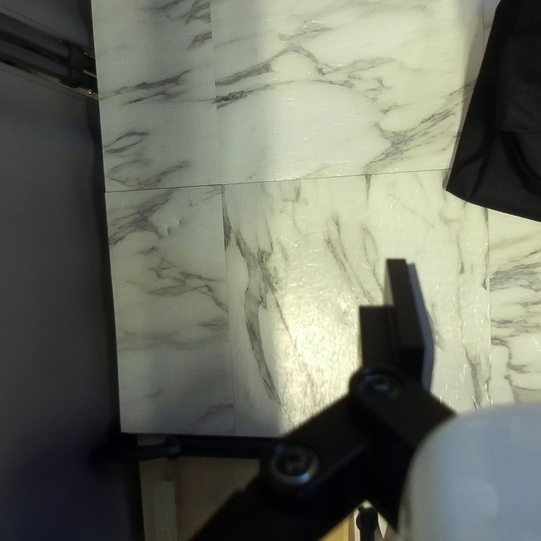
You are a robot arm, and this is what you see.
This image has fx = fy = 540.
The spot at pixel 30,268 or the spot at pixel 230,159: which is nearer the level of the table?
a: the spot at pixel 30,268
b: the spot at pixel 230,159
b
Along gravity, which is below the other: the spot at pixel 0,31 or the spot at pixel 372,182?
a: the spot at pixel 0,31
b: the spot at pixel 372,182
b
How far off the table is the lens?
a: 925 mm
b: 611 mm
b
